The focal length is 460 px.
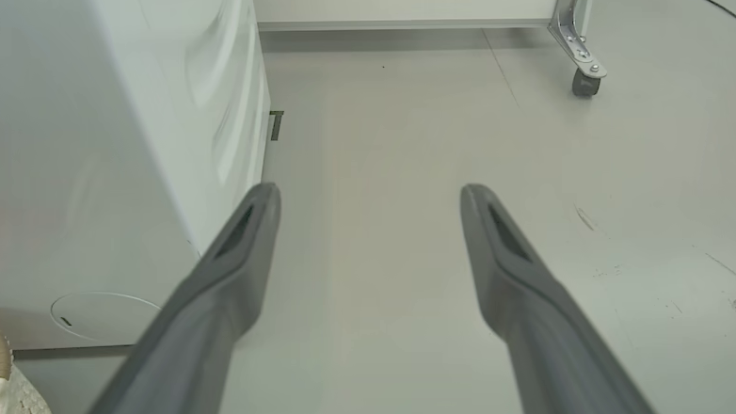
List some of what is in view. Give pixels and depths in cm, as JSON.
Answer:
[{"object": "wheeled white partition", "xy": [576, 5], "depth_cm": 90.7}]

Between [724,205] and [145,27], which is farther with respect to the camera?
[724,205]

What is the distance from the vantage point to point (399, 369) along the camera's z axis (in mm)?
520

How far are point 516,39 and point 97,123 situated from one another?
966 mm

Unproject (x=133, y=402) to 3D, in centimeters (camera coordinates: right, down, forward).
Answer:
(-3.1, 2.6, 6.0)

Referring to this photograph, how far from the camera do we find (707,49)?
101.9 centimetres

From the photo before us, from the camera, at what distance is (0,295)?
0.404m

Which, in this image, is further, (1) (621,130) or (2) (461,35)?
(2) (461,35)

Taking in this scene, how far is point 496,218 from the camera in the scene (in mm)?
107

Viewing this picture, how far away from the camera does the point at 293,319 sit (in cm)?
55.8

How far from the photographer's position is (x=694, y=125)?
0.828m

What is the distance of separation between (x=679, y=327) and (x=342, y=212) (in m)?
0.449

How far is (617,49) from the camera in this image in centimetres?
101.0

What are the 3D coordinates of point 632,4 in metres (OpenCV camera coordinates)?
(0.678, -0.525, 1.180)

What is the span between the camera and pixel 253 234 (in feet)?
0.297

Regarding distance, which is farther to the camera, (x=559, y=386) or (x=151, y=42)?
(x=151, y=42)

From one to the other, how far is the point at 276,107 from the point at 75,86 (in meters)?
0.603

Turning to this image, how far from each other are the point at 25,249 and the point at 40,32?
209 millimetres
